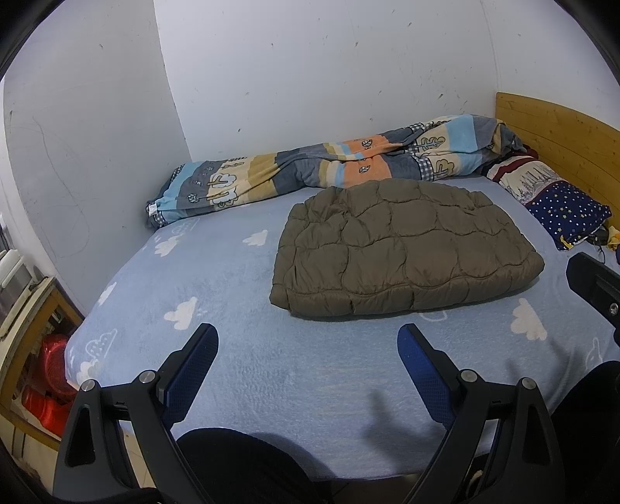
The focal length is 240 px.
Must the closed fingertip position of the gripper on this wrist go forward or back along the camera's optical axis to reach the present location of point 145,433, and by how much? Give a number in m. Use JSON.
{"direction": "back", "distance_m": 0.088}

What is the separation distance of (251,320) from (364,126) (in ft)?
3.800

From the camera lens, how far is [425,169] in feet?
2.495

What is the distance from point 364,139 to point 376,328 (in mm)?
867

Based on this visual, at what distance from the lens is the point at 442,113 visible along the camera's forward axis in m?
1.008

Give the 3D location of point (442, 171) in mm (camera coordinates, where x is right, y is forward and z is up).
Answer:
(508, 760, 334)

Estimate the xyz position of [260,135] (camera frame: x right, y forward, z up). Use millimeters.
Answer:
(-267, 1187, 692)

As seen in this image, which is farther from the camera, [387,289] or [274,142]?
[274,142]

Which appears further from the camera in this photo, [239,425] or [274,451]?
[239,425]

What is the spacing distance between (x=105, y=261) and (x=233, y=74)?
1110 millimetres

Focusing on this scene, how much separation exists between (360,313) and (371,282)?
5.8 centimetres

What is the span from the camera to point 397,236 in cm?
39.3

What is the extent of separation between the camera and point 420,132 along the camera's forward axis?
0.822 m

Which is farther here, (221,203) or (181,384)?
(221,203)

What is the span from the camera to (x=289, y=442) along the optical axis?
9.77 inches

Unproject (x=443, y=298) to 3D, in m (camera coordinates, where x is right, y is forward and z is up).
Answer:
(0.217, 0.338, -0.062)

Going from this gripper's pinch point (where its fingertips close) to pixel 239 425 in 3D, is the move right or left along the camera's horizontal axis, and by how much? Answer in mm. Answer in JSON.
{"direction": "left", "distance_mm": 98}

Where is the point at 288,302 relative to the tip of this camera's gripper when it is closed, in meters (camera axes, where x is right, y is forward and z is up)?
(-0.032, 0.247, -0.033)

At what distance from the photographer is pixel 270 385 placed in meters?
0.320

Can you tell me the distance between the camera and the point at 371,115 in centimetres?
108.1

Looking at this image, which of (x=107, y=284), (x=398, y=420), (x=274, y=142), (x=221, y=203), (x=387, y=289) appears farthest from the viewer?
(x=274, y=142)

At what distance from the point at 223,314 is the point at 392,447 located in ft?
1.264

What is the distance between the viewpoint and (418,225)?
0.391m

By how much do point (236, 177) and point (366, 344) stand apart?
32.49 inches

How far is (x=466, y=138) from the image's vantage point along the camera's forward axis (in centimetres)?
70.2

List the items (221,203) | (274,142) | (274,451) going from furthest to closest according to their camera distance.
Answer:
1. (274,142)
2. (221,203)
3. (274,451)

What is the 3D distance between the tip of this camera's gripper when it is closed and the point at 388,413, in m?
0.242
